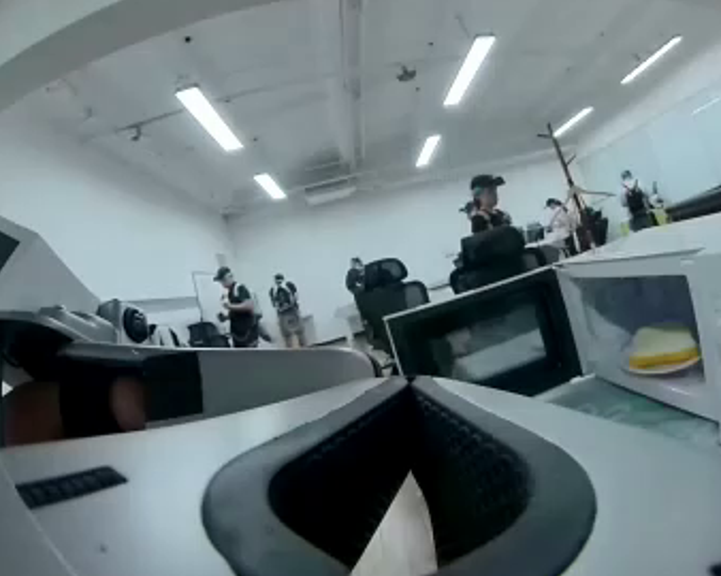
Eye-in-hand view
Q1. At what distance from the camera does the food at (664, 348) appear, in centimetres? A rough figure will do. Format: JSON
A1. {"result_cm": 38}

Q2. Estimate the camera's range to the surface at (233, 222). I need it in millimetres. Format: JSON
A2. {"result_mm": 5688}

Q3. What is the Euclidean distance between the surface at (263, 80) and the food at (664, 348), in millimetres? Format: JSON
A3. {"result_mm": 3807}

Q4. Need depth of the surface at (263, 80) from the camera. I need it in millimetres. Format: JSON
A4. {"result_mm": 2985}

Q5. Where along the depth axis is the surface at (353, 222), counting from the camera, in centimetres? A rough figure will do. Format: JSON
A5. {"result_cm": 538}

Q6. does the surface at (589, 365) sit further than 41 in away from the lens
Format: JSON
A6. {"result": false}

